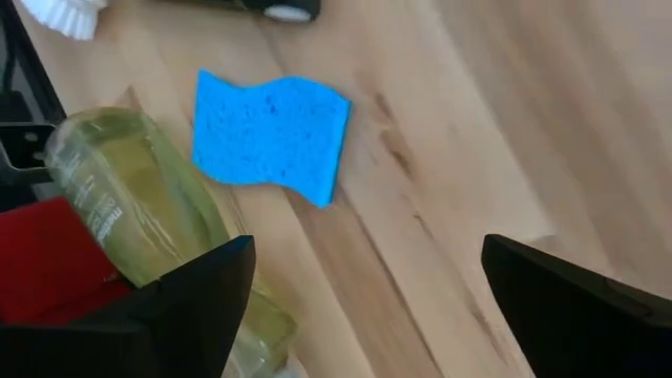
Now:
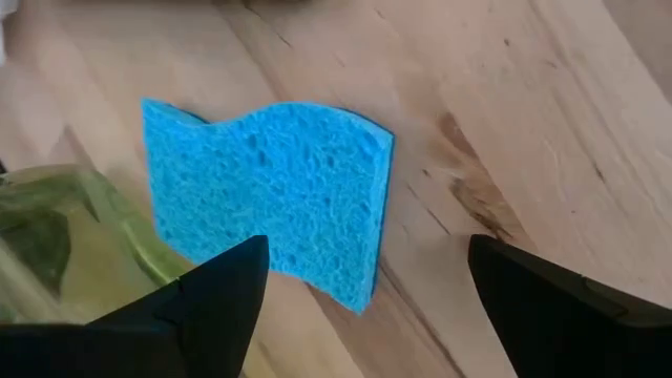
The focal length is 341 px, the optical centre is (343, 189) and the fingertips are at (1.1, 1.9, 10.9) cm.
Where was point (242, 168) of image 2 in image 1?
[259, 115]
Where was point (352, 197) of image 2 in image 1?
[323, 135]
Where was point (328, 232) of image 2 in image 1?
[307, 156]
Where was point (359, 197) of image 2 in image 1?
[327, 134]
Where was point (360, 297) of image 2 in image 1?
[322, 198]
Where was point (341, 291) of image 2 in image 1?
[310, 193]
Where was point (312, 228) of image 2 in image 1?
[298, 153]
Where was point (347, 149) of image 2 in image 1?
[323, 106]
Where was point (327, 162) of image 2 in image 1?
[311, 113]
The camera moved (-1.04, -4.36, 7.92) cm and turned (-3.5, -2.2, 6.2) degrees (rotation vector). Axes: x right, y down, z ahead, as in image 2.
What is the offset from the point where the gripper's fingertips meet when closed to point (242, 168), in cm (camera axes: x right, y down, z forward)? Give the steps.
Same point in image 1: (259, 115)
Lens distortion: small
With the camera's turn undone = (259, 115) rotated by (3.5, 2.2, -6.2) degrees = (263, 103)
Parallax in y = 103 - 168 = -65 px
Pixels from centre = 103 - 189 = -86 px
Depth = (focal length × move down - pixels from centre × move ahead) / parallax = (341 × (-4.36) - (-86) × 7.92) / (-65) = (-1486.76 - (-681.12)) / (-65) = -805.64 / (-65) = 12.4 cm
Right of the camera = (x - centre x) × depth / focal length = (242 - 343) × 12.4 / 341 = -3.7 cm
Down from the camera = (y - centre y) × depth / focal length = (168 - 189) × 12.4 / 341 = -0.8 cm
From the fingertips = (right, down, depth) - fingertips = (-3.7, -0.8, 12.4) - (1.1, 1.9, 10.9) = (-4.8, -2.7, 1.5) cm
Between the fingers? no
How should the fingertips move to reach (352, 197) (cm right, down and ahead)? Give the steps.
Same point in image 1: (323, 135)
Lens distortion: small
With the camera's turn undone = (323, 135) rotated by (3.5, 2.2, -6.2) degrees = (329, 115)
Parallax in y = 115 - 197 = -82 px
Pixels from centre = 115 - 189 = -74 px
Depth = (focal length × move down - pixels from centre × move ahead) / parallax = (341 × (-4.36) - (-74) × 7.92) / (-82) = (-1486.76 - (-586.08)) / (-82) = -900.68 / (-82) = 11.0 cm
Right of the camera = (x - centre x) × depth / focal length = (352 - 343) × 11.0 / 341 = 0.3 cm
Down from the camera = (y - centre y) × depth / focal length = (197 - 189) × 11.0 / 341 = 0.3 cm
From the fingertips = (right, down, depth) - fingertips = (0.3, 0.3, 11.0) - (1.1, 1.9, 10.9) = (-0.8, -1.6, 0.1) cm
Between the fingers? maybe
